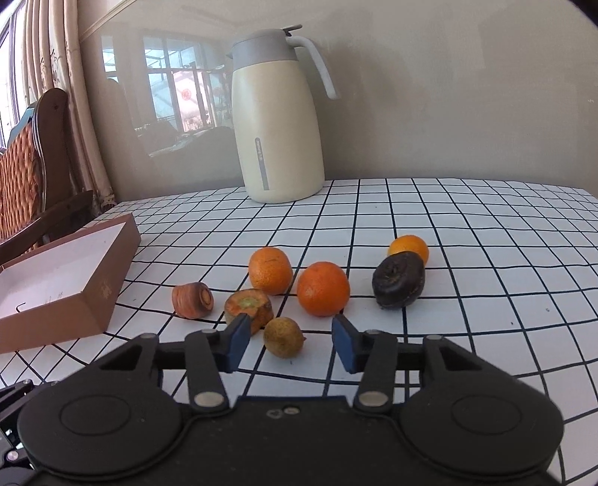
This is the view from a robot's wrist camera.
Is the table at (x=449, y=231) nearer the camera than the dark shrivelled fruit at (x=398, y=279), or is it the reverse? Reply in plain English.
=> For the table at (x=449, y=231) versus the dark shrivelled fruit at (x=398, y=279), closer to the camera is the dark shrivelled fruit.
